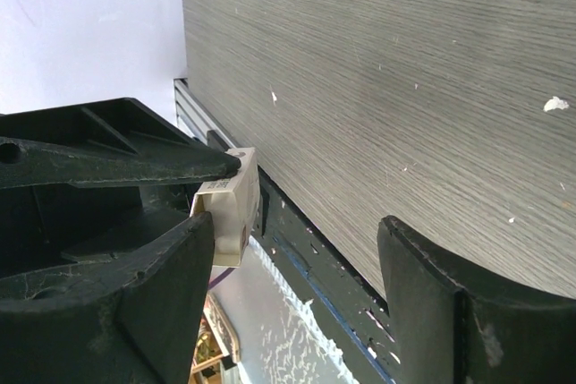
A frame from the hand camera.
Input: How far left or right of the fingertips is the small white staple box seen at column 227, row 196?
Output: Best guess: 24 mm left.
